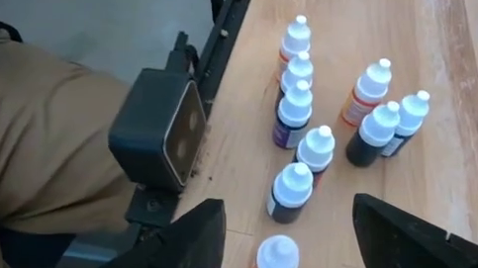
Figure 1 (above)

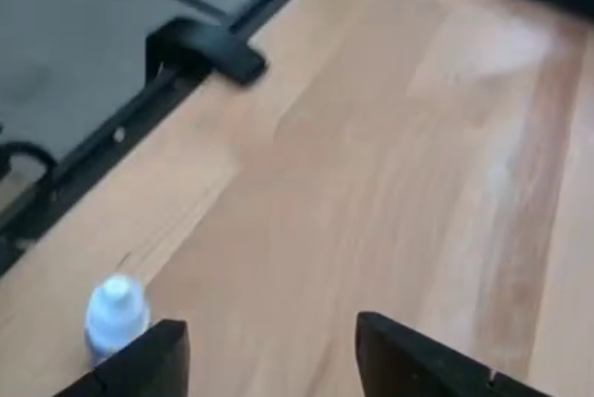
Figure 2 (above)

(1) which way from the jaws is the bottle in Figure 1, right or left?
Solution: right
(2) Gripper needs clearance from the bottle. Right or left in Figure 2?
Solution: right
